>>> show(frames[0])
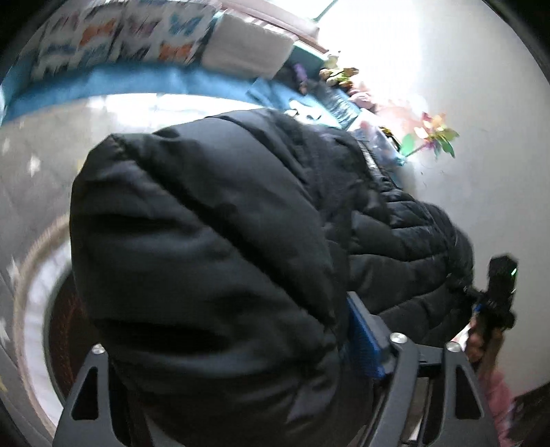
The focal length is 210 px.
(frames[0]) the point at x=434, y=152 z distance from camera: 965 mm
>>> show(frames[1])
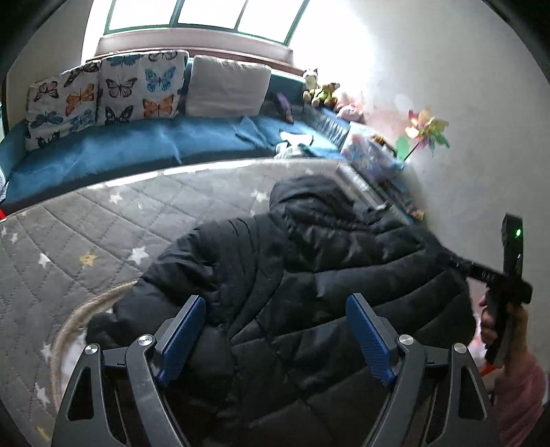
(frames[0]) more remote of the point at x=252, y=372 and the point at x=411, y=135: the point at x=411, y=135
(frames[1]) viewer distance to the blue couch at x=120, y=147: 936 mm
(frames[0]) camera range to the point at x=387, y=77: 1173 mm
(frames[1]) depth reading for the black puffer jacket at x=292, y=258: 224 mm
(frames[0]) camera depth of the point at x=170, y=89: 857 mm
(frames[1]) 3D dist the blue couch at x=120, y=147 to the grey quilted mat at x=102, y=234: 1081 mm
